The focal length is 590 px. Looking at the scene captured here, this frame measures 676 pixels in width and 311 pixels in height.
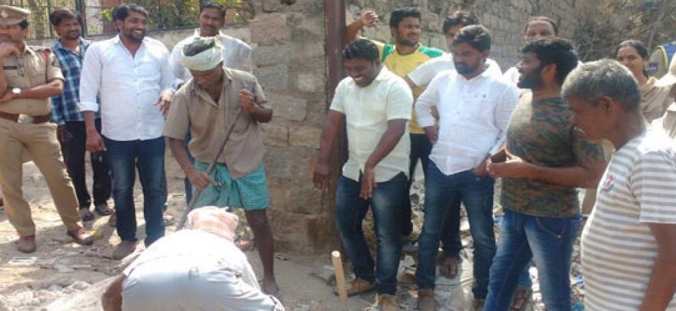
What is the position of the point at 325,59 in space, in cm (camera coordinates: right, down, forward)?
(-10, -71, 444)

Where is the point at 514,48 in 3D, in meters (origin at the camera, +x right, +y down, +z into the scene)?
(2.88, -1.75, 9.71)

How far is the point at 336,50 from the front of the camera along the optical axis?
4331 mm

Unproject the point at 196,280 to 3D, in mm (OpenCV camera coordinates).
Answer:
(-521, 461, 2178)

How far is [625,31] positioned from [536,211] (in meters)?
12.1

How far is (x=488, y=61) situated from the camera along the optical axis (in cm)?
379

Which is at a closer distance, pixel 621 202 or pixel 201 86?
pixel 621 202

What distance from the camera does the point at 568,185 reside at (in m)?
2.72

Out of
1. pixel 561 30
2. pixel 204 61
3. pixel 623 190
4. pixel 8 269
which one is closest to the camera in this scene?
pixel 623 190

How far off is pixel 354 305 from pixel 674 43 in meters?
4.42

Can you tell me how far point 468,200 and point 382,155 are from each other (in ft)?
1.93

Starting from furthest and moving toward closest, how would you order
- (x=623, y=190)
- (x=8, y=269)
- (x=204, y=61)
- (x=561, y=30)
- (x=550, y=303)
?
(x=561, y=30) > (x=8, y=269) > (x=204, y=61) > (x=550, y=303) > (x=623, y=190)

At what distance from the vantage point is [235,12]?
881 centimetres

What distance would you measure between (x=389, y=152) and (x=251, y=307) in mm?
1593

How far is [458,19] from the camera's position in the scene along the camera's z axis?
14.7 ft

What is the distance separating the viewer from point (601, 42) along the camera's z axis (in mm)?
13725

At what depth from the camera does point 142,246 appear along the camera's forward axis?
4.84m

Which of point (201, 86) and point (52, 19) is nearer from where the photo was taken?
point (201, 86)

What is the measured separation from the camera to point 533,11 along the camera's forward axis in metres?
10.7

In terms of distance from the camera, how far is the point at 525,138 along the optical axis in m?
2.86

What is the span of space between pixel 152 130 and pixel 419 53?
209 cm

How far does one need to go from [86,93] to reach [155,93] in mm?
497

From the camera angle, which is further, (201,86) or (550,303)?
(201,86)
